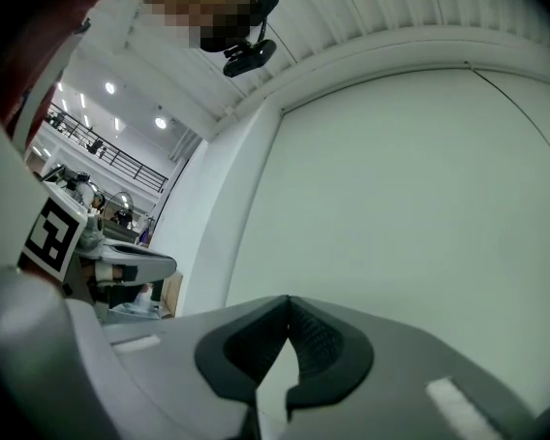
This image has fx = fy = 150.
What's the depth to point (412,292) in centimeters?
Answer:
26.8
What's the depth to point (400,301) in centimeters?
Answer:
27.8
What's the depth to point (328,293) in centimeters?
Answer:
41.8
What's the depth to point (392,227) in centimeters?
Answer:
37.2
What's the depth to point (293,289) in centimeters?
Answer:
50.3
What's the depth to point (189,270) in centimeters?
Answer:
64.5
